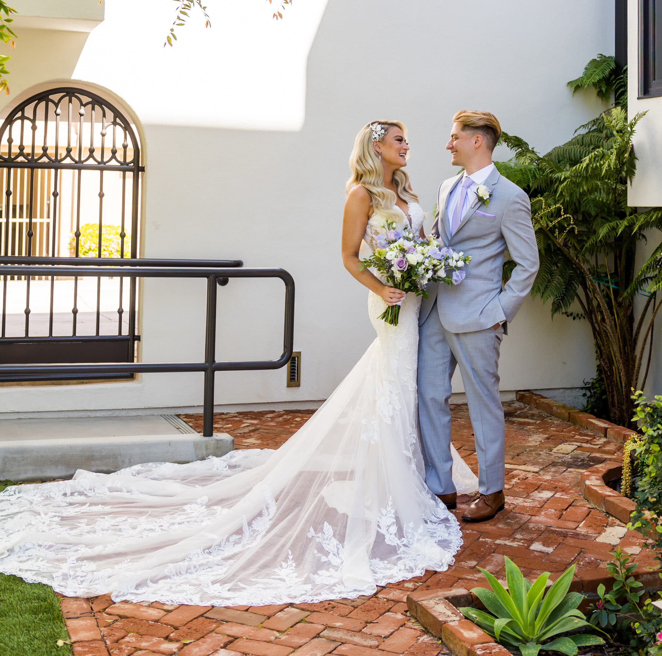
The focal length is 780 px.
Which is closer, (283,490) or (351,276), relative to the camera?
(283,490)

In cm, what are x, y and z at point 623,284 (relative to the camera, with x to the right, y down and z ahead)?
(249, -37, 669)

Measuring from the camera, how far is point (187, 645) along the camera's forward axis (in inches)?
108

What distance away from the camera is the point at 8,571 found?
10.7 feet

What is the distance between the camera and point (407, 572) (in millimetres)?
3389

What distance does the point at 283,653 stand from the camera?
272 cm

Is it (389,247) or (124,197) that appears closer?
(389,247)

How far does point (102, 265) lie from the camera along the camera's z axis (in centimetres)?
565

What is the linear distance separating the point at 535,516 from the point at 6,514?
2686 mm

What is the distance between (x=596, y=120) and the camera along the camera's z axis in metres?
7.02

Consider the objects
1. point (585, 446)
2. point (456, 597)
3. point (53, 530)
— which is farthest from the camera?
point (585, 446)

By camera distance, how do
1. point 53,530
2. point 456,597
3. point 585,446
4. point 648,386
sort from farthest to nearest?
point 648,386, point 585,446, point 53,530, point 456,597

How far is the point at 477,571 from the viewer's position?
11.2 feet

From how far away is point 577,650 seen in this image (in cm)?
278

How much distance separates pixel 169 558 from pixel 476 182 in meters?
2.36

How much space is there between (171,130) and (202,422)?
7.45 ft

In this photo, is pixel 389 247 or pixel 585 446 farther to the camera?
pixel 585 446

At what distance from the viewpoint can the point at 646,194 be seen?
5784 millimetres

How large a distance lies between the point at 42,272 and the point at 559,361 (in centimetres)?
473

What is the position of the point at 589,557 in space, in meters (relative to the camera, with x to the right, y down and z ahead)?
(1.18, 1.05, 3.58)

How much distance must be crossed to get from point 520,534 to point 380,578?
3.02 feet

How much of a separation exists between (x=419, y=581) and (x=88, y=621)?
135 cm

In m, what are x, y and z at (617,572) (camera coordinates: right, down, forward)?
(1.12, 0.95, 3.05)
